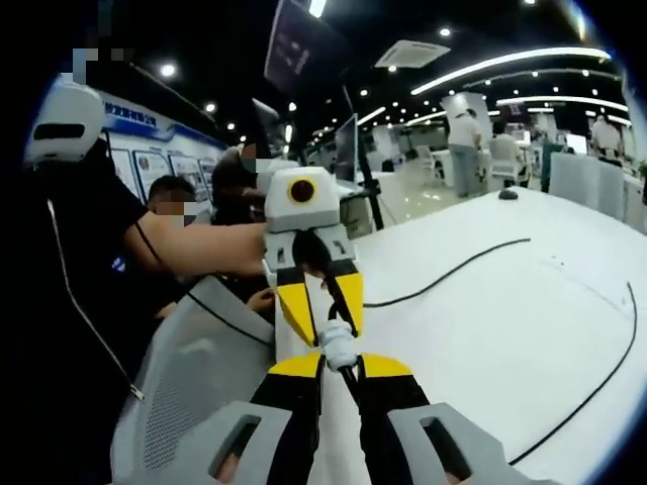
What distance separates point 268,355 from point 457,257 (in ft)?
1.516

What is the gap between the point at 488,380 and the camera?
0.179 m

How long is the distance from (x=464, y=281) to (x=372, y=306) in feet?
0.645

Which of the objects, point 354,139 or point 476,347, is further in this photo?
point 354,139

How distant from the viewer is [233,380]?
23.6 cm

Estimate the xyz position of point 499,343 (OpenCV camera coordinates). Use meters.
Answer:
(0.246, 0.135, 0.218)

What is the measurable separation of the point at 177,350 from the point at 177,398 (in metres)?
0.066

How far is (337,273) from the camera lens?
171 millimetres

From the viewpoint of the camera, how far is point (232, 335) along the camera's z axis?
301 mm

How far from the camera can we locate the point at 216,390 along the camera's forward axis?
0.200 meters

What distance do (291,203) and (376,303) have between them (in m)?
0.266

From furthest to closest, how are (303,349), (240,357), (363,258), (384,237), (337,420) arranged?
1. (384,237)
2. (363,258)
3. (303,349)
4. (240,357)
5. (337,420)

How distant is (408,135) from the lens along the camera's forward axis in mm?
4935

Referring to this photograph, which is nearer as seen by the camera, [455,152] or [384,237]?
[384,237]

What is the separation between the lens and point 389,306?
14.73 inches

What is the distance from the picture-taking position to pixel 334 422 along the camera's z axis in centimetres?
19.7

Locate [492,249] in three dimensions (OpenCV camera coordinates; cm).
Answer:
(40.9, -0.4, 43.1)

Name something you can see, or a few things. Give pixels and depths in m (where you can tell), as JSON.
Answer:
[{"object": "black cable", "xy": [351, 381]}, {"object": "gland", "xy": [339, 347], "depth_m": 0.114}]
